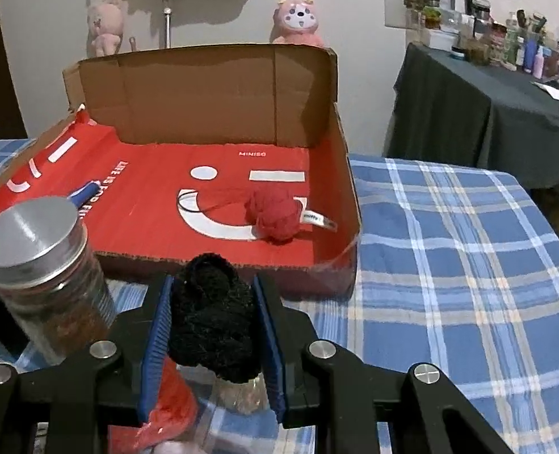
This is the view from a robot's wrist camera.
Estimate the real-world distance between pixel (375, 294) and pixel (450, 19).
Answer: 123.6 centimetres
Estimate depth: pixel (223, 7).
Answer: 110.4 centimetres
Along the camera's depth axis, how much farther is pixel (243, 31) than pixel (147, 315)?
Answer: 107.4 centimetres
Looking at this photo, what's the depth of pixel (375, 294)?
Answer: 27.4 centimetres
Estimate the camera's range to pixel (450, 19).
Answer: 102.1 centimetres
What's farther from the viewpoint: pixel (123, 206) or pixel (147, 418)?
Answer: pixel (123, 206)
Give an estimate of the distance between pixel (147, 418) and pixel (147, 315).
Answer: 3.1 centimetres
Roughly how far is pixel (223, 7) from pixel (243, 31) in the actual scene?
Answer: 12.2 centimetres
